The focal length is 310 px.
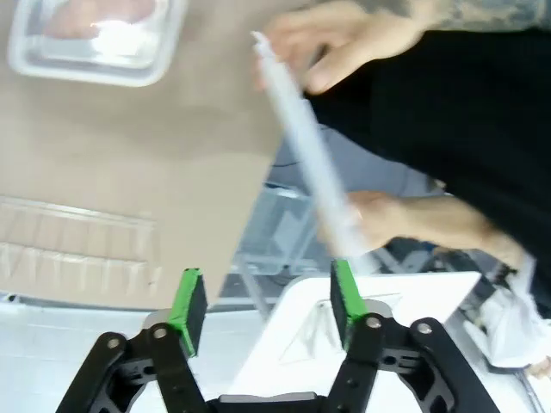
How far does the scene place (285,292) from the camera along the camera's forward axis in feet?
2.376

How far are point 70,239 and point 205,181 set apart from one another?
241 mm

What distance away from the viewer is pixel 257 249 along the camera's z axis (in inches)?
66.62

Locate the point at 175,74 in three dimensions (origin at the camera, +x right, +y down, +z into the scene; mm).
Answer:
(-132, -176, 358)

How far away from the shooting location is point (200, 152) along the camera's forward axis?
0.430 meters

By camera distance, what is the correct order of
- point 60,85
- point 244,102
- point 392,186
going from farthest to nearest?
point 392,186 → point 244,102 → point 60,85

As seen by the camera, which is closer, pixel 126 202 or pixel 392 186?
pixel 126 202

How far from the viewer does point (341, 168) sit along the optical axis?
1.720 m

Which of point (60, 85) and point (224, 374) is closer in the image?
point (60, 85)

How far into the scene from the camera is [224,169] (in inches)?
18.08

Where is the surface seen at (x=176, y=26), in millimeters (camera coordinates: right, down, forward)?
(-113, -206, 291)

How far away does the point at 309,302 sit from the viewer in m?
0.779

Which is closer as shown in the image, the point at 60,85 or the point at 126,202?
the point at 60,85

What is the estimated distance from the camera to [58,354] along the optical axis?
1201mm

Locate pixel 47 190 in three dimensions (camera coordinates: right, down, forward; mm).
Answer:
(-334, -32, 365)

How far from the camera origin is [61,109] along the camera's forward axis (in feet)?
1.048

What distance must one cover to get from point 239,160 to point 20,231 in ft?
1.241

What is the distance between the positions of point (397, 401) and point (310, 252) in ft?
3.969

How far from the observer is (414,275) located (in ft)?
3.359

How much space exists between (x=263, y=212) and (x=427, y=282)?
84.9cm

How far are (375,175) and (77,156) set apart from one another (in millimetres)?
1734

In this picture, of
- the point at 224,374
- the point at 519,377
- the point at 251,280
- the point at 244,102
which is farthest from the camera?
the point at 519,377

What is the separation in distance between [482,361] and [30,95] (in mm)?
3885
